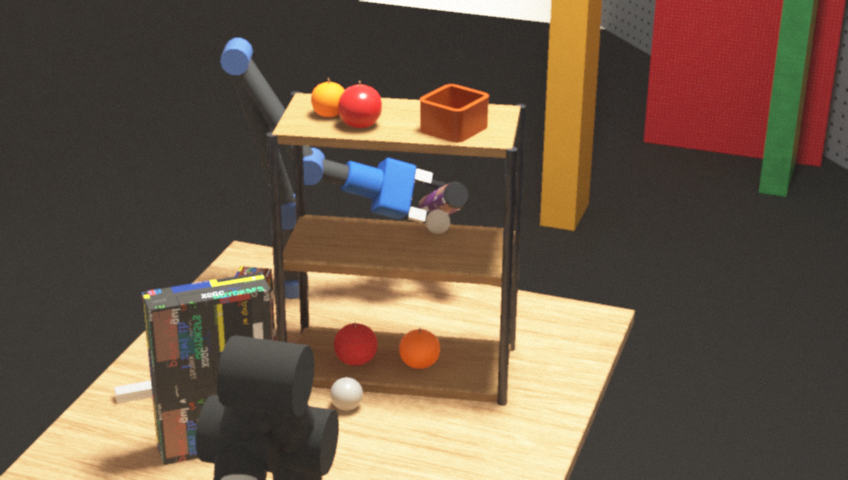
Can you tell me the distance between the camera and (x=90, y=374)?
4134 mm

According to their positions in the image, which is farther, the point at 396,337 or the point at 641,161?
the point at 641,161

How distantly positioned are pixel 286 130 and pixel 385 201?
38.5cm

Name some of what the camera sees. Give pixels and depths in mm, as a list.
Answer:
- box [196,349]: 2257 mm
- can [446,199]: 2675 mm

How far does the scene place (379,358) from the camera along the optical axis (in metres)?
2.596

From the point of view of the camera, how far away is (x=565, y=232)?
16.205ft

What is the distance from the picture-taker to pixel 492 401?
250.1 centimetres

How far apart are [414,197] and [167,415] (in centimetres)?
294.1

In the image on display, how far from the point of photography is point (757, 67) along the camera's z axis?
5.333 metres

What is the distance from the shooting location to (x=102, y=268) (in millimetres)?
4694

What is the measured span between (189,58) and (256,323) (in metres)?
4.329

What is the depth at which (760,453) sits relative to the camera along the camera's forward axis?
3813 mm

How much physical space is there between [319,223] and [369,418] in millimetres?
364

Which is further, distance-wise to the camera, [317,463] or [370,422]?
[370,422]

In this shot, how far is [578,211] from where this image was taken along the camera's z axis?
496.2 centimetres

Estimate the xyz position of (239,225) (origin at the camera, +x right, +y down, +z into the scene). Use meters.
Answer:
(-0.646, -0.051, 4.973)

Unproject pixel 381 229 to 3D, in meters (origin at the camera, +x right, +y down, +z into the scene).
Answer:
(-0.076, -0.019, 2.535)
